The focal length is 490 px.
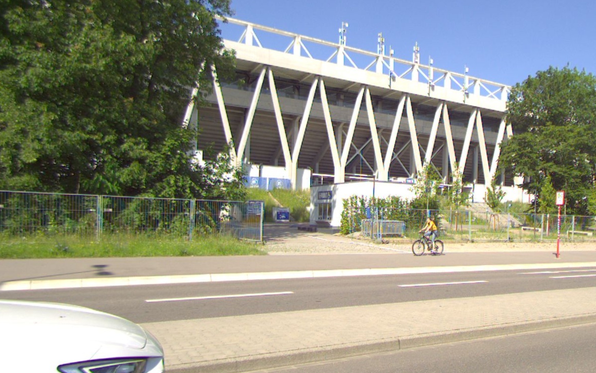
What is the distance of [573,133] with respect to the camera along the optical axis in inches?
1931

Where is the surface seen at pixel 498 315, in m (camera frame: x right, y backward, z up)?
(3.00, -6.88, -1.86)

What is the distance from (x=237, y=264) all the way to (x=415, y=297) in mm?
7241

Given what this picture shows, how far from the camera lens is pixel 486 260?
17872 millimetres

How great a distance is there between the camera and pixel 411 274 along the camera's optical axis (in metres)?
14.3

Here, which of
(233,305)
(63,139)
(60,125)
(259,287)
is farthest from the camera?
(60,125)

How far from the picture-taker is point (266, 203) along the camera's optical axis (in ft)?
197

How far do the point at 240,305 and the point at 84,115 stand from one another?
52.8 ft

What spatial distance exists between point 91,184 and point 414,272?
14310mm

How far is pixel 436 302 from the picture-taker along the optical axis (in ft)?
26.4

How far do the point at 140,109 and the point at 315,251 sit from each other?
1001 cm

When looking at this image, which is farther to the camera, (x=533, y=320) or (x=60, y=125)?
(x=60, y=125)

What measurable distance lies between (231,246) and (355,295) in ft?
34.5

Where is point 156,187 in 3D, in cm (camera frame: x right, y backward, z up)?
(-609, -2257, -12)

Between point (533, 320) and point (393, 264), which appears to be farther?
point (393, 264)

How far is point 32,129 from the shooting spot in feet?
65.9

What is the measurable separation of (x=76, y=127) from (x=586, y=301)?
20.2 m

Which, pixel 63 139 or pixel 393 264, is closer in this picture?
pixel 393 264

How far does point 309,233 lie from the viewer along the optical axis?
31.9m

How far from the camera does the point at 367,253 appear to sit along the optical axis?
19362 mm

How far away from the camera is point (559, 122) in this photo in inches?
1971

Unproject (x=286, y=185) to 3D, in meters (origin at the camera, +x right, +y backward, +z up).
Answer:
(-1.41, -67.00, 0.08)

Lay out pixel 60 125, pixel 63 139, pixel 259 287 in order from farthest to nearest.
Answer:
pixel 60 125
pixel 63 139
pixel 259 287
